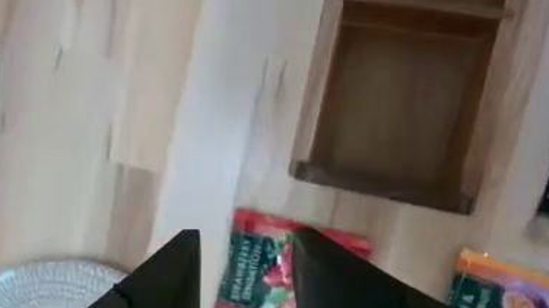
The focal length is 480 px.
Sideways distance, fingertips to the red strawberry sachet? In millimeters, please. Return JSON. Use signs: + is right.
=> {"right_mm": 18}
How should I move, left or right, to get my gripper in line with the round white woven disc? Return JSON.
=> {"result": "left"}
To aim at the round white woven disc, must I shift up or down in what my camera sees? Return JSON.
=> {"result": "down"}
How far is the round white woven disc beyond where the jaws currently end, along the gripper axis? In millimeters, please. Return JSON.
=> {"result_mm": 156}
The red strawberry sachet: does the gripper go up or down in its camera picture to point straight at it? Return JSON.
=> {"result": "down"}
